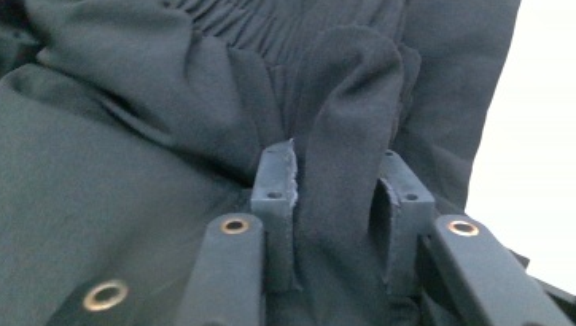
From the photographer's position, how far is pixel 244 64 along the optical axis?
13.7cm

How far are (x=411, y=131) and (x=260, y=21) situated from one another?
0.250 feet

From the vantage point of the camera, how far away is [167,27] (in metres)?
0.13

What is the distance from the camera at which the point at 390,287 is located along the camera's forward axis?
0.08m

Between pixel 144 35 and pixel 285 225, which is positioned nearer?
pixel 285 225

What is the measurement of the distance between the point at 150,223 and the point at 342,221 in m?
0.06

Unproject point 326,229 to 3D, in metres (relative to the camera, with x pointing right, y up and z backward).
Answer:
(0.009, -0.016, -0.084)

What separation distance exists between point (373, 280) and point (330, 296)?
0.036 feet

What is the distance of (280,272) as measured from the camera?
82mm

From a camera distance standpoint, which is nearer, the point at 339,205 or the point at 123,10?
the point at 339,205

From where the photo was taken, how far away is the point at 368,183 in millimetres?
84

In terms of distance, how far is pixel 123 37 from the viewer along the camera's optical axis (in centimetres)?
12.0

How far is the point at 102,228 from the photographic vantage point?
0.318 feet

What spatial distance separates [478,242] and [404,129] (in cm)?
7.2

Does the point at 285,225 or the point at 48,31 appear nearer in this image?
the point at 285,225

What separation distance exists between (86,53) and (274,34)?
0.07 metres

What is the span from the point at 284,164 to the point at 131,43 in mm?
73

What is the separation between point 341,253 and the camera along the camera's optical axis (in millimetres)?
83

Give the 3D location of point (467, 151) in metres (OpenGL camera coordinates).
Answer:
(0.061, 0.004, -0.117)

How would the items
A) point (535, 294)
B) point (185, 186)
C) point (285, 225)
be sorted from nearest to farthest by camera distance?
1. point (535, 294)
2. point (285, 225)
3. point (185, 186)

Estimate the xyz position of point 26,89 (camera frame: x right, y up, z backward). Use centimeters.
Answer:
(-8.8, 2.5, -11.7)

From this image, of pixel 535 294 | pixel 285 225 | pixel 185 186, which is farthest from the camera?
pixel 185 186

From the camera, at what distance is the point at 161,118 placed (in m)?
0.11
